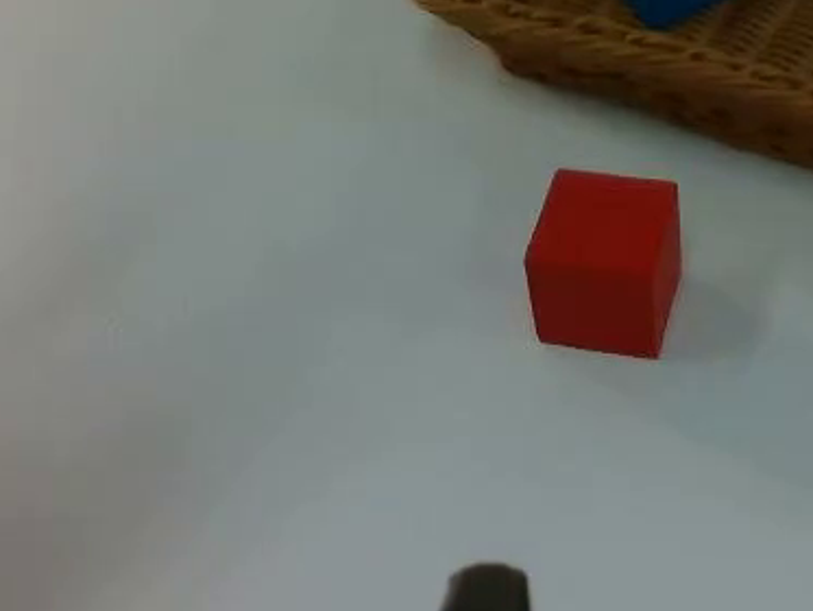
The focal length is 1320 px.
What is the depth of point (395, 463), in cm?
48.3
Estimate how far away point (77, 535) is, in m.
0.48
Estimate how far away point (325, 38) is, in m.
0.66
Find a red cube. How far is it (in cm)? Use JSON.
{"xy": [604, 245], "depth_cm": 47.1}
